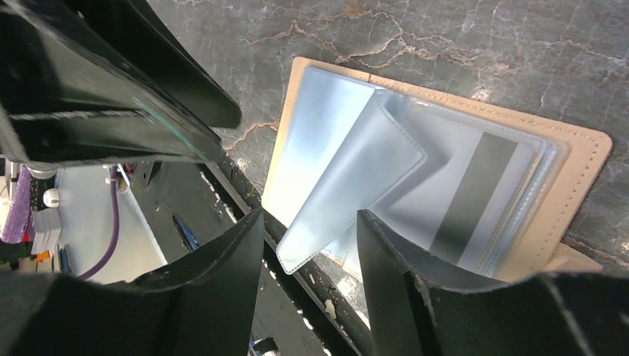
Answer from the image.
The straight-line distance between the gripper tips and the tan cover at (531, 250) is 91 mm.
